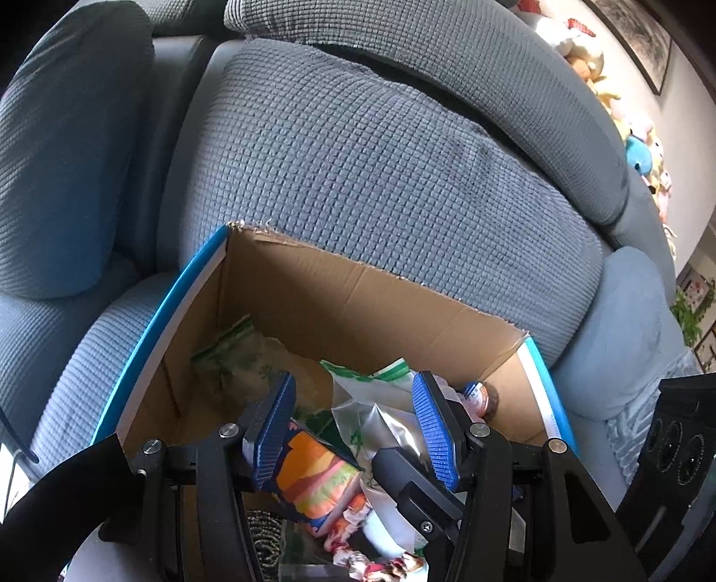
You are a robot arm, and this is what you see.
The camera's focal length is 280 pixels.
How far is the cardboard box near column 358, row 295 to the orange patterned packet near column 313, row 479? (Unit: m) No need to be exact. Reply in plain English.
In the real scene, the cardboard box near column 358, row 295 and the orange patterned packet near column 313, row 479 are separated by 0.14 m, point to point.
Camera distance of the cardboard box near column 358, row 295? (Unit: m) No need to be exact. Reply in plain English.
Along the camera's viewing axis, the cardboard box near column 358, row 295 is 0.22 m out.
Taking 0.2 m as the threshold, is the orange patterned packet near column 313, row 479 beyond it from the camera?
no
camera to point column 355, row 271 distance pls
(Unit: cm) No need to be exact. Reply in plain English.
In this image, the depth of point column 355, row 271 is roughly 21 cm.
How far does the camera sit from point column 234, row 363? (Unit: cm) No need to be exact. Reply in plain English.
Measured from the camera, point column 234, row 363 is 18 cm away.
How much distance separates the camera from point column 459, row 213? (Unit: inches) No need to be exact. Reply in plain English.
Measured from the camera, point column 459, row 213 is 8 in away.
